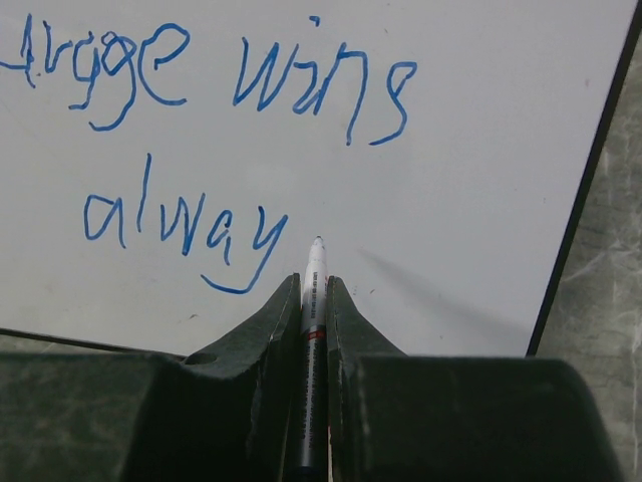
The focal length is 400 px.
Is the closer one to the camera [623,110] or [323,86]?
[323,86]

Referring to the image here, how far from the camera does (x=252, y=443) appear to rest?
6.5 cm

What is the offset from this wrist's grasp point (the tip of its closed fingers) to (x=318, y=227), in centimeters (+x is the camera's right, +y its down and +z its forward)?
(-0.1, -2.5, 8.1)

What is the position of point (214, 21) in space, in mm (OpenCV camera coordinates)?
(-59, -111, 200)

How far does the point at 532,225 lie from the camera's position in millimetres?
218

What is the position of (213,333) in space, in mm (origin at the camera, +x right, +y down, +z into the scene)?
(-77, 63, 262)

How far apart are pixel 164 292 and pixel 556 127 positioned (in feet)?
0.818

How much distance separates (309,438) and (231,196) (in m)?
0.167

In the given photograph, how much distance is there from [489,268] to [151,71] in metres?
0.220

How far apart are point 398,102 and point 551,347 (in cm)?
20.0

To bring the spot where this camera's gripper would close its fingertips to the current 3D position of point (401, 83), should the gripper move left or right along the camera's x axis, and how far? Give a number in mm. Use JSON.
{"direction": "right", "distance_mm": 42}

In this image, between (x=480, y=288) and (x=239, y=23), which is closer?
(x=239, y=23)

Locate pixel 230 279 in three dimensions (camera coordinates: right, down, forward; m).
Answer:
(-0.062, 0.026, 0.249)

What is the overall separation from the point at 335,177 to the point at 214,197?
0.073m

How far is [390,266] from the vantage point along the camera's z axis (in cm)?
23.4

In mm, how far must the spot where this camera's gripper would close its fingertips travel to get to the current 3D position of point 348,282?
92

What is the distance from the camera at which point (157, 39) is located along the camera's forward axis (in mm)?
207

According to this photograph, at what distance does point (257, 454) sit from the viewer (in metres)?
0.069

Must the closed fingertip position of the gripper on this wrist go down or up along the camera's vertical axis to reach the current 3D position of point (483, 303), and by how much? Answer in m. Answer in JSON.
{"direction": "down", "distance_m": 0.020}

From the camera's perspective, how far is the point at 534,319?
0.233 meters

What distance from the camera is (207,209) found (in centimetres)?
23.5

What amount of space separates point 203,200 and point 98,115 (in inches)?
2.97

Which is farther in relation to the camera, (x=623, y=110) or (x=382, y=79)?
(x=623, y=110)

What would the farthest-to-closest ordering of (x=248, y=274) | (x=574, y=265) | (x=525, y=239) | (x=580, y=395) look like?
(x=574, y=265)
(x=248, y=274)
(x=525, y=239)
(x=580, y=395)

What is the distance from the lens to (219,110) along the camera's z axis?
0.705ft

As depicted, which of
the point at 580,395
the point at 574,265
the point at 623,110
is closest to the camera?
the point at 580,395

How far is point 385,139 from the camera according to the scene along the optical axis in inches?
8.24
